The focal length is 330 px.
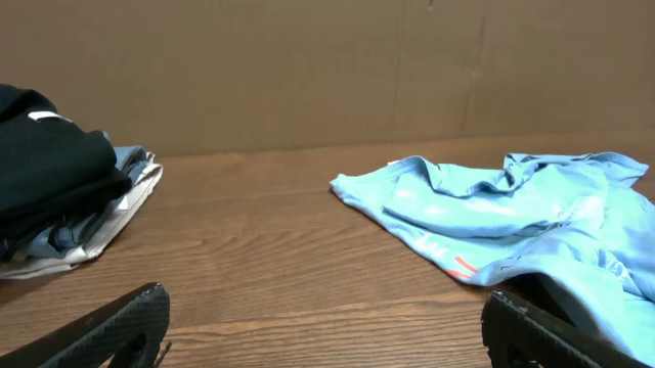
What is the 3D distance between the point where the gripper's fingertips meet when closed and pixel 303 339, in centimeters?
20.4

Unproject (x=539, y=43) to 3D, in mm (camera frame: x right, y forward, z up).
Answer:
(376, 586, 253)

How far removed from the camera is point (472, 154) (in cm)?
59.1

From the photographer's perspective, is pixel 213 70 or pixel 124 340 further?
pixel 213 70

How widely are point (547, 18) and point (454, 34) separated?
0.167 metres

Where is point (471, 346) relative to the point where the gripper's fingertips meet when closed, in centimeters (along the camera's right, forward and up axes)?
(11.7, 17.3, -9.7)

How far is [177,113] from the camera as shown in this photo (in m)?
0.562

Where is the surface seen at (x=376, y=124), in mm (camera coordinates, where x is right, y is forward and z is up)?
(88, 617, 114)

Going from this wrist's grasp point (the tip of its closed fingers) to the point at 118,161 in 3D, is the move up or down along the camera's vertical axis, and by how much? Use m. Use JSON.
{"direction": "up", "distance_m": 0.065}

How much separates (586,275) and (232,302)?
0.333 m

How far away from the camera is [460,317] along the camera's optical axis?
293mm

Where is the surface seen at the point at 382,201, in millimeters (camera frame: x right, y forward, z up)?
(72, 446, -22)

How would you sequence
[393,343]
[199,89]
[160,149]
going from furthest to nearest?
[160,149] → [199,89] → [393,343]

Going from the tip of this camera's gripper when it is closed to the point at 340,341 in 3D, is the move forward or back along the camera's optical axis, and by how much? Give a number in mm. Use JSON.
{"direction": "forward", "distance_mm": 177}

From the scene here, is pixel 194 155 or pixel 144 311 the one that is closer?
pixel 144 311

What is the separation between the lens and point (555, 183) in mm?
480

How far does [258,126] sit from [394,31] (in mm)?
279

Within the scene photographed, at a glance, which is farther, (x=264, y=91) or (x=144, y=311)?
(x=264, y=91)

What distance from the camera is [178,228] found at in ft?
1.335

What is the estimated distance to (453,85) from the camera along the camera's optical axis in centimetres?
60.2

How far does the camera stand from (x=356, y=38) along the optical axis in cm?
53.8

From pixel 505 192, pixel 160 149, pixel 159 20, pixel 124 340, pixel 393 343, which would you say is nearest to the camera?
pixel 124 340

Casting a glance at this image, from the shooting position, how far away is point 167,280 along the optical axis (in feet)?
1.090

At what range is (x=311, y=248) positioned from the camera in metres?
0.374

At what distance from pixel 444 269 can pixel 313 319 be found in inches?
5.73

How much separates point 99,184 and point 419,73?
502mm

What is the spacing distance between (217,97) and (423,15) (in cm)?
36.4
